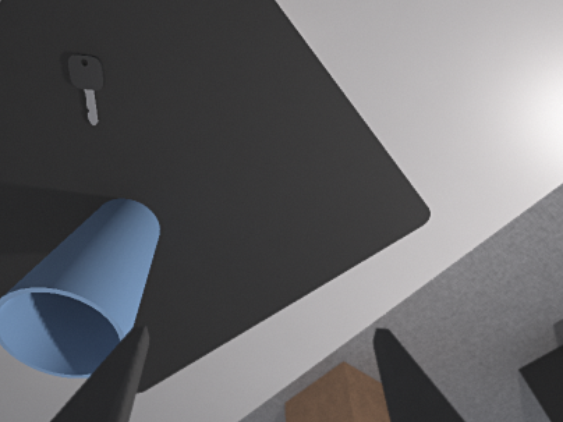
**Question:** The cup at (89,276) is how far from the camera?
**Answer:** It's 195 mm away.

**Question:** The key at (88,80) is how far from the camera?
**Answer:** It's 229 mm away.

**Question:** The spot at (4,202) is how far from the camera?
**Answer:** It's 276 mm away.

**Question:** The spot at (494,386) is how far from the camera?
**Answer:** It's 1731 mm away.

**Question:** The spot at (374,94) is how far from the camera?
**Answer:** It's 240 mm away.

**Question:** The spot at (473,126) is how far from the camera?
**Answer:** It's 252 mm away.

